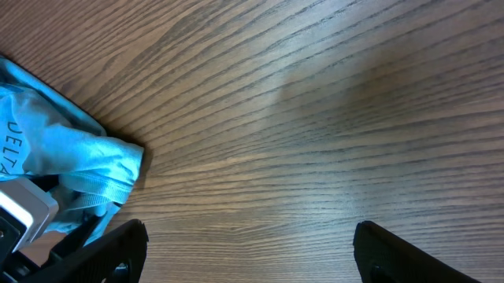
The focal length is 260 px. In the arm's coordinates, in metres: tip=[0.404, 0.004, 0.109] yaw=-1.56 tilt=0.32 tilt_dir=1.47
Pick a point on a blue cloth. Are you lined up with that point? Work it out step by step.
Blue cloth: pixel (57, 141)
Spot straight below the gripper: (297, 130)
Error right in the picture ≈ -0.214 m
Error up in the picture ≈ -0.023 m
Picture right, in the arm's axes = (cos(yaw), sin(yaw)) = (cos(-1.56), sin(-1.56)) = (0.011, -1.000)
Picture up, in the arm's axes = (-sin(yaw), cos(yaw)) = (1.000, 0.011)
Move = error right × picture right + error up × picture up = -0.214 × (0.011, -1.000) + (-0.023) × (1.000, 0.011) = (-0.025, 0.214) m
New position = tip + move = (0.404, 0.004) + (-0.025, 0.214) = (0.379, 0.218) m
Distance to move = √((-0.025)² + 0.214²) = 0.215 m
Lined up (within 0.02 m)? 0.215 ≥ 0.02, so no
